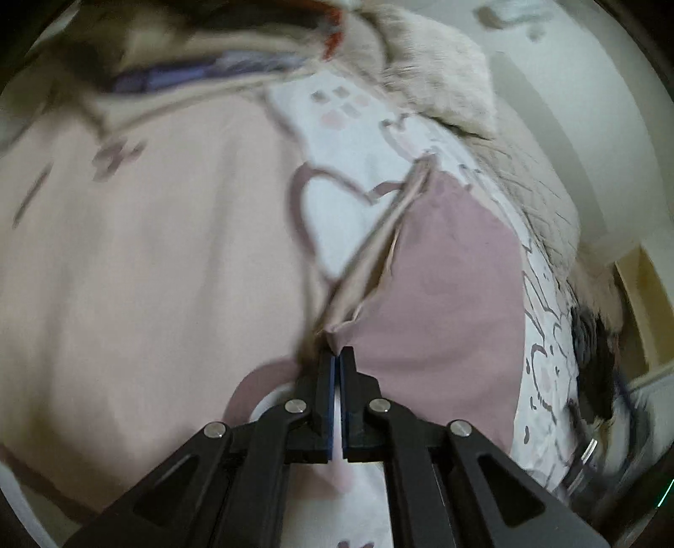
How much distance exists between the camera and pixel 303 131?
20.2 cm

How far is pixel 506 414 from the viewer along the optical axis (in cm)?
19.2

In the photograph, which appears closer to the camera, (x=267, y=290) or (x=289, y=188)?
(x=267, y=290)

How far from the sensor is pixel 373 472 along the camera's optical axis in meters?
0.114

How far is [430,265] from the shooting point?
8.66 inches

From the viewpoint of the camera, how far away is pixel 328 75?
315 millimetres

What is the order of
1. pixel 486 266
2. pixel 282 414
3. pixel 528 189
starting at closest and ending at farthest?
pixel 282 414, pixel 486 266, pixel 528 189

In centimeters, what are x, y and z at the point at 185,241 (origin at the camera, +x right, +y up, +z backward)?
(-7.0, 2.2, -10.6)

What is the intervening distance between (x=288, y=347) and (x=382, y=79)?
0.588m

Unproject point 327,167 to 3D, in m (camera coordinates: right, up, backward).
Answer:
(-0.006, 0.100, -0.198)

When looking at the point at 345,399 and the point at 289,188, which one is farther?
the point at 289,188

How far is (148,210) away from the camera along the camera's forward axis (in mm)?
98

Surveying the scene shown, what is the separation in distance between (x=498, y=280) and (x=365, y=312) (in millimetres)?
221

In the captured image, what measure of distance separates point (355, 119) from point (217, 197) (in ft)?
0.815

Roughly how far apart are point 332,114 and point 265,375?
0.284 m

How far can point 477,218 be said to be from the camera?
318 mm

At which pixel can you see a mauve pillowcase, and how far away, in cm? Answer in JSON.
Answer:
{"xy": [442, 295], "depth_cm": 21.1}

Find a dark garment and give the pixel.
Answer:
(593, 358)

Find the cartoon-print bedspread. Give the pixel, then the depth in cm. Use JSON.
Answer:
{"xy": [147, 253], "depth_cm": 9.2}

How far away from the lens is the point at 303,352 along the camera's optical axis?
122 millimetres
